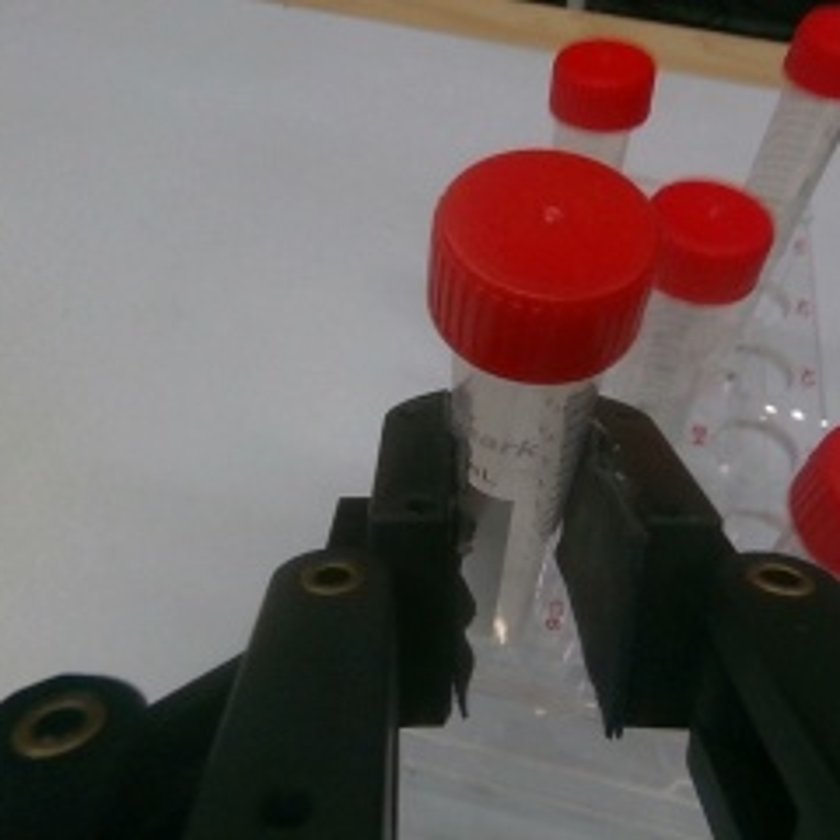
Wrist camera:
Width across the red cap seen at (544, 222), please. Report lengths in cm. 1.9
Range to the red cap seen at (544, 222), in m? 0.066
